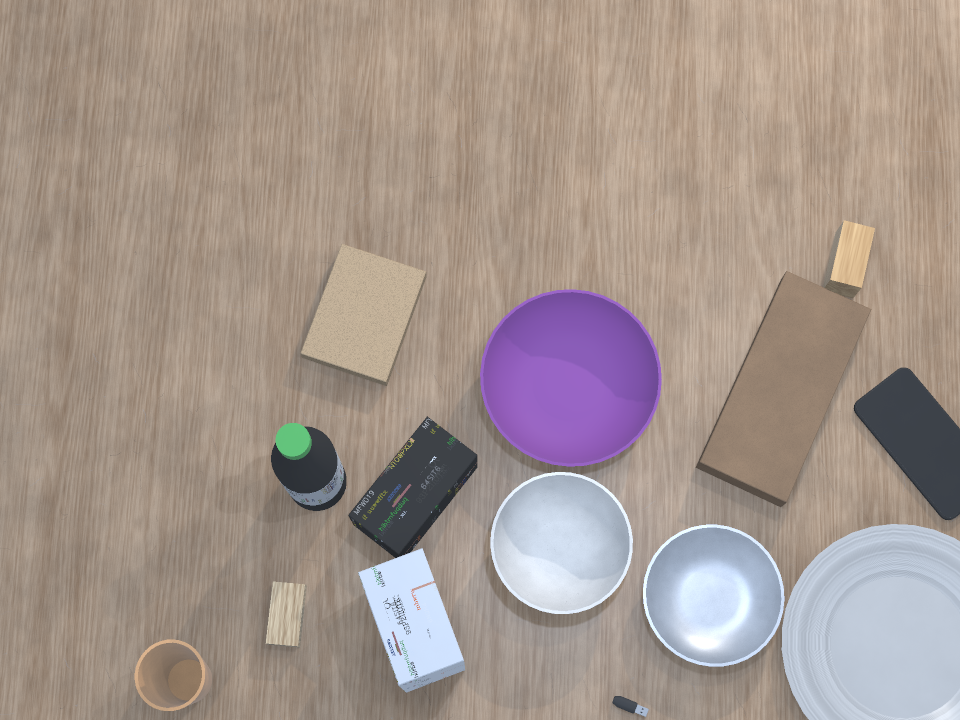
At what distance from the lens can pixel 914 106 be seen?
1.793 metres

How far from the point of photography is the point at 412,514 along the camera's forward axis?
1.618 metres

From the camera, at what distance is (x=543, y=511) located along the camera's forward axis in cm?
168.6

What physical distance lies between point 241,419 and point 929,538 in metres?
0.699

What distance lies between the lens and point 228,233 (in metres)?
1.759

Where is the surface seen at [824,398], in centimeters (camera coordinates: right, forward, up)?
(34.4, 168.5, -3.8)

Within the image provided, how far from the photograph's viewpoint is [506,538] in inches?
65.62

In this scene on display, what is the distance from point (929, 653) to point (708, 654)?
0.719 feet

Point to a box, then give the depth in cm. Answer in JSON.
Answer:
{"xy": [363, 314], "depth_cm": 171.8}

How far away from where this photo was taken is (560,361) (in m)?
1.724

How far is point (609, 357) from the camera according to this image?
1.724 m

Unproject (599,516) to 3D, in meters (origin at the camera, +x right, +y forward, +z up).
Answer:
(0.119, 1.676, -0.156)

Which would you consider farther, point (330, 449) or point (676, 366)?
point (676, 366)

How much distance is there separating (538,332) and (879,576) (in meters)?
0.418

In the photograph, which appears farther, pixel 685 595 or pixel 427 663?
pixel 685 595

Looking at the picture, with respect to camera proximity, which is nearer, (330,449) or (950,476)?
(330,449)

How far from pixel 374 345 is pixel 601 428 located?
0.803 feet

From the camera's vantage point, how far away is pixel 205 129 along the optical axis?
1786 mm
